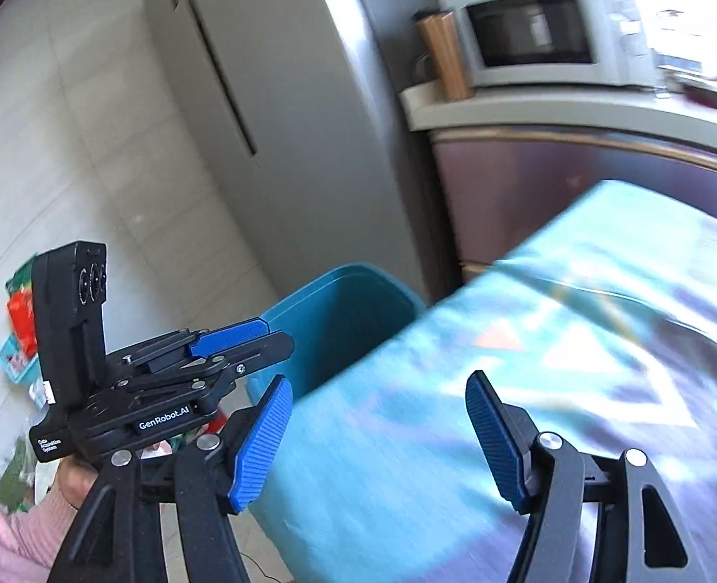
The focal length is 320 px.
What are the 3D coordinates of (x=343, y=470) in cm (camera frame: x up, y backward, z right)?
(-9.9, -15.8, -0.9)

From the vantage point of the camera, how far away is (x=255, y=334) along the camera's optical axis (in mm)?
231

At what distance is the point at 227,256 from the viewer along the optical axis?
1.329 m

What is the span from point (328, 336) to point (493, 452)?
393 mm

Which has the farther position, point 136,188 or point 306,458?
point 136,188

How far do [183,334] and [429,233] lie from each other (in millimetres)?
596

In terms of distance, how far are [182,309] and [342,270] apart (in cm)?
109.4

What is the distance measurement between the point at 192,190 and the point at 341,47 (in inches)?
38.02

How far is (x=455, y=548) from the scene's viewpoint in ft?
0.345

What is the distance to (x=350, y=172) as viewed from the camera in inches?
25.60

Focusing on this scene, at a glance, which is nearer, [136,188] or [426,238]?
[426,238]

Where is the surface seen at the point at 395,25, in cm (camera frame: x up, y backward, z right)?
(55.2, -48.6, 6.5)

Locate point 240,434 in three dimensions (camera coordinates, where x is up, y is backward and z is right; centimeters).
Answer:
(-4.0, -7.9, -3.4)

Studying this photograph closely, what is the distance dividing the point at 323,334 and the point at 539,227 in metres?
0.440

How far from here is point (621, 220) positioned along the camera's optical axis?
22.2 cm

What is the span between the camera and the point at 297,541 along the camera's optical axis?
0.430 ft

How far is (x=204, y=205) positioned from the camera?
1203mm

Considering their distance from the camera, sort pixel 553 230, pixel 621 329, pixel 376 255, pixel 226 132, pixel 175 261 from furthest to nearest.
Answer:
pixel 175 261
pixel 226 132
pixel 376 255
pixel 553 230
pixel 621 329

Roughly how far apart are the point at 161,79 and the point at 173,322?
103.9 cm

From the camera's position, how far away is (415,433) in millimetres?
160

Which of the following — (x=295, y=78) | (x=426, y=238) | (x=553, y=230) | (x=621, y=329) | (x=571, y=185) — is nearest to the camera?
(x=621, y=329)

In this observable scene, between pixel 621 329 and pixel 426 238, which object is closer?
pixel 621 329

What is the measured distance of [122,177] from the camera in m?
0.926
